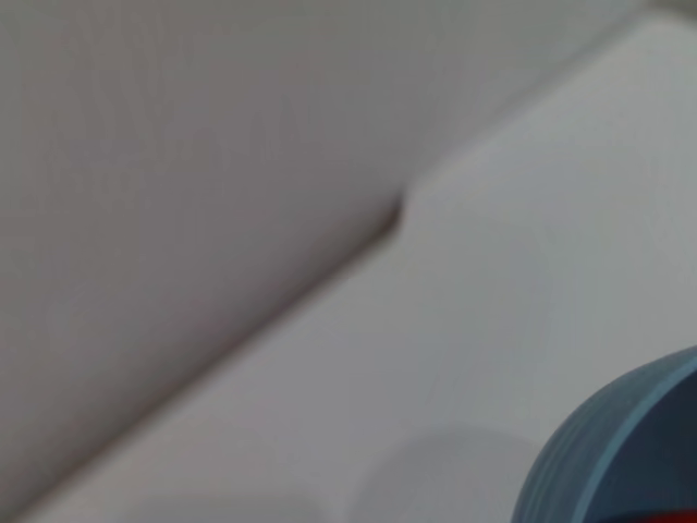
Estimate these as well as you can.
Please tell me the depth of the point at <122, 186> as seen from the camera. 11.5 inches
Give me the range from the camera to the point at <402, 317>. 15.2 inches
How far from the camera would you say the point at <670, 149> is? 19.3 inches
How far off is the point at <550, 357> from whoever took this picture? 14.8 inches
Between the point at <550, 357> and the point at <402, 317>, how far is it? 3.4 inches
What is the distance between the camera and the point at <229, 399>? 13.8 inches
Tell me the distance between the camera and the point at <19, 441>. 13.5 inches
Can you estimate how far the point at <144, 223> is from the point at <229, 399>? 4.0 inches
